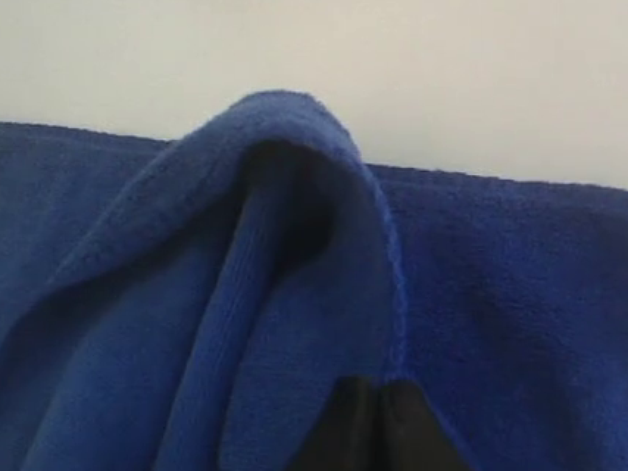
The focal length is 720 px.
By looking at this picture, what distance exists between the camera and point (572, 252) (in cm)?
17.1

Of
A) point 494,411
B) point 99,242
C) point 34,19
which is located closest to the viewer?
point 494,411

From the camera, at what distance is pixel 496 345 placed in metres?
0.172

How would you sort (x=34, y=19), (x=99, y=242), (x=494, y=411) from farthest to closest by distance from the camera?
(x=34, y=19) > (x=99, y=242) > (x=494, y=411)

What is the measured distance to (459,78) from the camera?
0.209 m

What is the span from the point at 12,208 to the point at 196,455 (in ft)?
0.460

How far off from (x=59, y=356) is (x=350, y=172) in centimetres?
11.0

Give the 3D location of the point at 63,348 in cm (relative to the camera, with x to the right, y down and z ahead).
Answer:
(-7.3, 3.3, 22.2)

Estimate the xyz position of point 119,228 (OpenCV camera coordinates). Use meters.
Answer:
(-0.053, -0.002, 0.205)

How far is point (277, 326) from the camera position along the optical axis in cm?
18.4

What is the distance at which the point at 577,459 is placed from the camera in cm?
15.4

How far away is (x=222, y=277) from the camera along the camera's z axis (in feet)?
0.616

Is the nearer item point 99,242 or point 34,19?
point 99,242

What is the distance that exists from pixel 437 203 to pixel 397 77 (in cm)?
4.8

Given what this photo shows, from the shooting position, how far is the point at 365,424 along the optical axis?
0.098m

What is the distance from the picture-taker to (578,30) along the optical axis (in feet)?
0.645

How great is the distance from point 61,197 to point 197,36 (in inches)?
2.93

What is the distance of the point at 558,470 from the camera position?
0.510 feet

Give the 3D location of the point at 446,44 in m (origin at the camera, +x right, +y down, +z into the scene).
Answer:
(0.040, -0.057, 0.215)

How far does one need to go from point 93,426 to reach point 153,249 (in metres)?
0.050

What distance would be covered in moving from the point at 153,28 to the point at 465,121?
135 mm

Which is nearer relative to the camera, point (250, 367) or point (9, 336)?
point (250, 367)

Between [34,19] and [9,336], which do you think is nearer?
[9,336]
